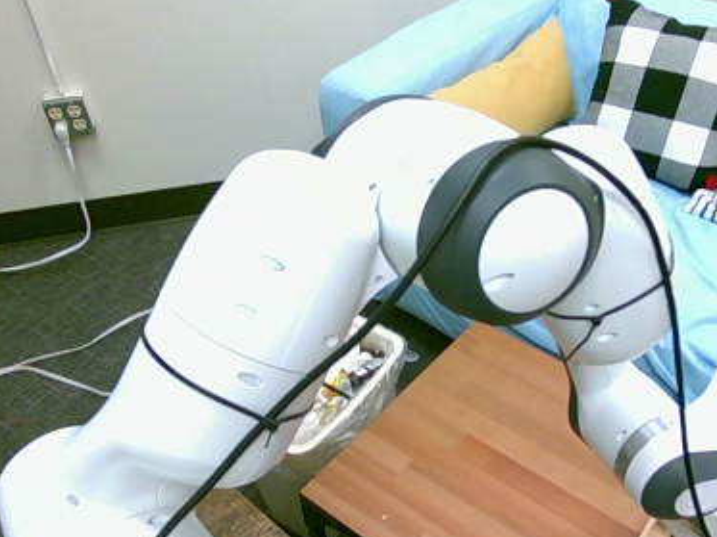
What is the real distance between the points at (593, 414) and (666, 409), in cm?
7.0
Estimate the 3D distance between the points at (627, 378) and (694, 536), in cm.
22.1
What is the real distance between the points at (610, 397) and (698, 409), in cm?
8.4
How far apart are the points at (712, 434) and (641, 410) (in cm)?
6.9
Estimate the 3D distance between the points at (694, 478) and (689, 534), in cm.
21.0
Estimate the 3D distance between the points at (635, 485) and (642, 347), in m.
0.222
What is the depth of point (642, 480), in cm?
70.8
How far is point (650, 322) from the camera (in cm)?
52.7
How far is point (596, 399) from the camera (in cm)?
75.5
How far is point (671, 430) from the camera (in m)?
0.706
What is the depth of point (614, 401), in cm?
75.2
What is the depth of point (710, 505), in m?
0.699
